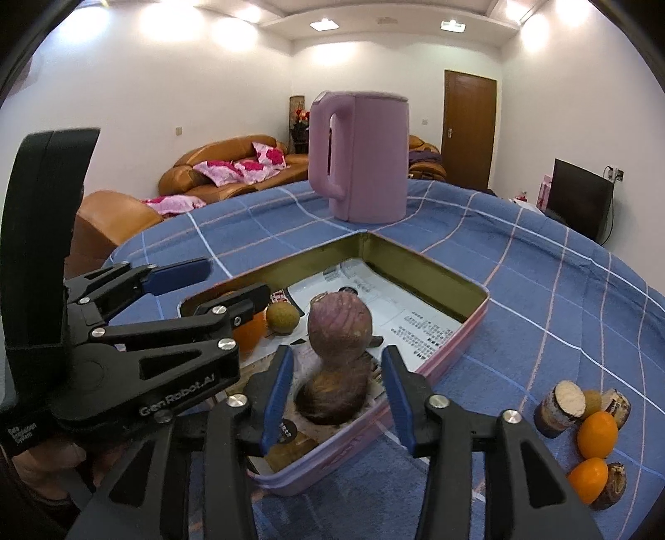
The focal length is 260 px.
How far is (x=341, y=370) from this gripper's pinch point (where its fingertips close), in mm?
39

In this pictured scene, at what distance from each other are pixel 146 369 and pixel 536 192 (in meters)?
3.003

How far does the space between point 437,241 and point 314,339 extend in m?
0.260

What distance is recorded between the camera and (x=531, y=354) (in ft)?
0.566

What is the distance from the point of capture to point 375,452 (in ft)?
0.413

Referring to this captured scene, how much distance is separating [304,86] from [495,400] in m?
4.903

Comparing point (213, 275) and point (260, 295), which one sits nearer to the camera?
point (260, 295)

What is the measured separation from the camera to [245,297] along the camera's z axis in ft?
0.450

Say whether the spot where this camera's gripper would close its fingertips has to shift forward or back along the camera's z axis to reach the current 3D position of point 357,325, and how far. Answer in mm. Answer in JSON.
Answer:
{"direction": "forward", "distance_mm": 30}

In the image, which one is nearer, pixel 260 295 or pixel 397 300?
pixel 260 295

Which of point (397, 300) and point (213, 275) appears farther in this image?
point (213, 275)

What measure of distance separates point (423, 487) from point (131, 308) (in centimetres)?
32.5

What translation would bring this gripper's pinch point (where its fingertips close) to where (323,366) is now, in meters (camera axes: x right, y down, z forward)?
(-0.009, 0.019, 0.040)

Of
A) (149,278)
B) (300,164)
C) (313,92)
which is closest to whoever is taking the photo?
(149,278)

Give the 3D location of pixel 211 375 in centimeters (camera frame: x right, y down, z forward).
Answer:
(-4.7, 3.4, 8.4)

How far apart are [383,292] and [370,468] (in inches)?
6.56

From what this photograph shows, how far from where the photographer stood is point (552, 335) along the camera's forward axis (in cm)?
18.7

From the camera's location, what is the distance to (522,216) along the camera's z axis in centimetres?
31.4

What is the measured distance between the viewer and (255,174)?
225.5 cm

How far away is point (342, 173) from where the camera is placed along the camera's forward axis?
366mm

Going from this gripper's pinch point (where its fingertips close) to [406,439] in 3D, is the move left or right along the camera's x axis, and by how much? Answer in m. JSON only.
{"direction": "right", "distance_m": 0.020}

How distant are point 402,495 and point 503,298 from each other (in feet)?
0.744

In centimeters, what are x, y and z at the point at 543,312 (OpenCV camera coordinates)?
(23.2, 3.1, 21.4)

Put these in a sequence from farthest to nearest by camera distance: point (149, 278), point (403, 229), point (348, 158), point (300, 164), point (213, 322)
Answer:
point (300, 164) → point (403, 229) → point (348, 158) → point (149, 278) → point (213, 322)

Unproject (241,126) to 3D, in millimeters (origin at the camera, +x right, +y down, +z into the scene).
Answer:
(-1270, -2147, 2795)

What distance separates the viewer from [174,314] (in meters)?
0.224

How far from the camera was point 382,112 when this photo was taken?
303 millimetres
